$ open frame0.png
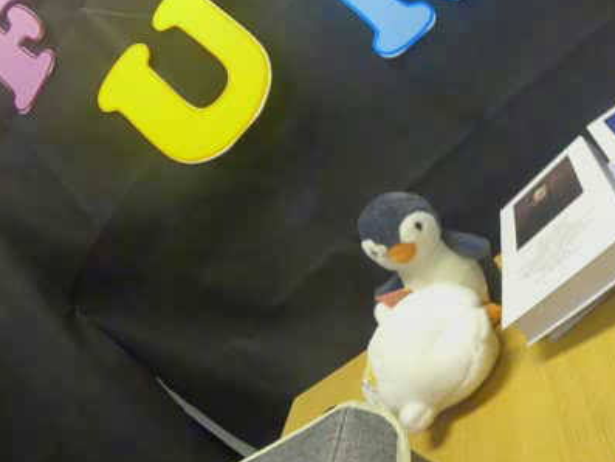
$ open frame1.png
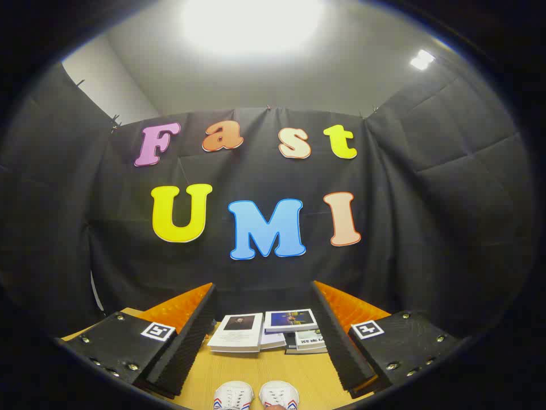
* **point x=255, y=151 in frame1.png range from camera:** 38.3in.
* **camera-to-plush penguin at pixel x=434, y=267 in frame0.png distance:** 24.0in.
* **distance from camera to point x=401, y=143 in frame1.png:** 29.4in.
